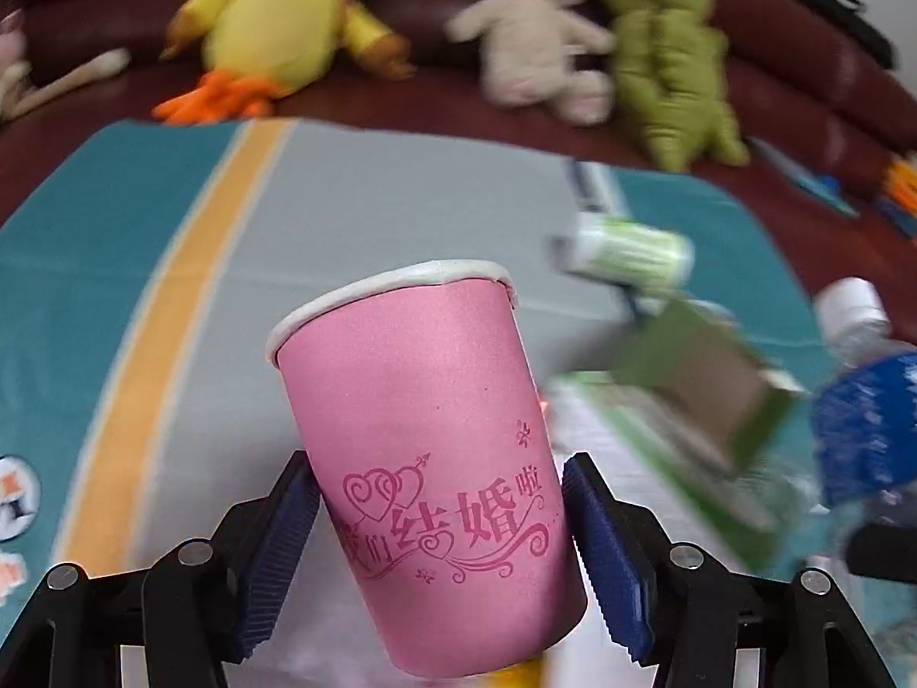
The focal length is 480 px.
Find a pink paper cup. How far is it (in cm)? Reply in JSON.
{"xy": [429, 453], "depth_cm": 9.5}
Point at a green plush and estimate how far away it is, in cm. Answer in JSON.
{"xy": [670, 50], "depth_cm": 66.4}
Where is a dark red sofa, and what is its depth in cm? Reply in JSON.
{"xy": [786, 42], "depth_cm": 79.2}
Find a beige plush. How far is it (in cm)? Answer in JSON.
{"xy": [530, 34], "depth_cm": 70.4}
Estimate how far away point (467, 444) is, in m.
0.096
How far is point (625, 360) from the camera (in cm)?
25.4
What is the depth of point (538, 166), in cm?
49.6
